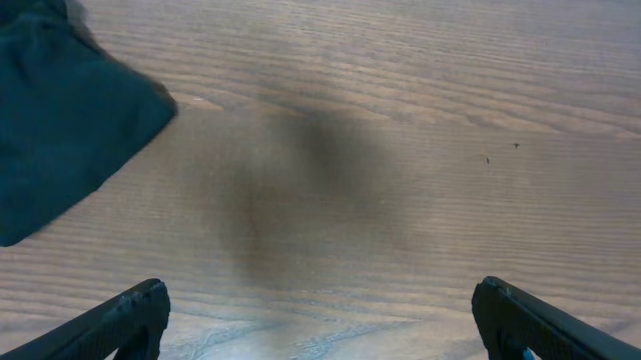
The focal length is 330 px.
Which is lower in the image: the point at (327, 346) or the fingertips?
The point at (327, 346).

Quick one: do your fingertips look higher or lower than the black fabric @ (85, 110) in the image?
Lower.

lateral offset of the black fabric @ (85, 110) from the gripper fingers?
Left 7 inches.

